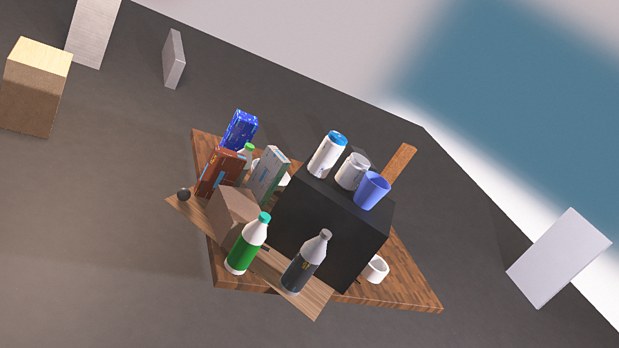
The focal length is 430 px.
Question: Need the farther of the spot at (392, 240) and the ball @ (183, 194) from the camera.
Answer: spot at (392, 240)

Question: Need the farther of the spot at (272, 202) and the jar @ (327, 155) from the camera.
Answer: spot at (272, 202)

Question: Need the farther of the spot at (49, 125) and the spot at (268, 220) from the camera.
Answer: spot at (49, 125)

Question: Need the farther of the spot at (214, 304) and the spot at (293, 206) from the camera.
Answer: spot at (214, 304)

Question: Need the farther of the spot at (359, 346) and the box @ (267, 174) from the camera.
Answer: spot at (359, 346)

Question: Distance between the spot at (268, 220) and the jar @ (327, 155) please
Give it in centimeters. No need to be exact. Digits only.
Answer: 27

